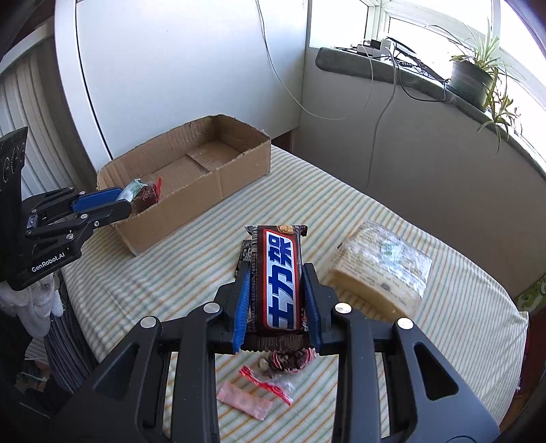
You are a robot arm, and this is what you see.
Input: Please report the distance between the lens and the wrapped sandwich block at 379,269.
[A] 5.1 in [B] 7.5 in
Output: B
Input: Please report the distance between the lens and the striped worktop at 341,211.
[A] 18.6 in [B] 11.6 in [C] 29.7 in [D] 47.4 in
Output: B
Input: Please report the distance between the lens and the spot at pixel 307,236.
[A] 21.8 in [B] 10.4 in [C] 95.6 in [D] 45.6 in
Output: B
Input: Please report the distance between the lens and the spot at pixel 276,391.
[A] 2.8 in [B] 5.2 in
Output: B
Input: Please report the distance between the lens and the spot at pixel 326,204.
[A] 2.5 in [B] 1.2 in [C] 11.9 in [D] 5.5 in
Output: C
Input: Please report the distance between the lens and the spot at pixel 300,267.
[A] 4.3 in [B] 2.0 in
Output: A
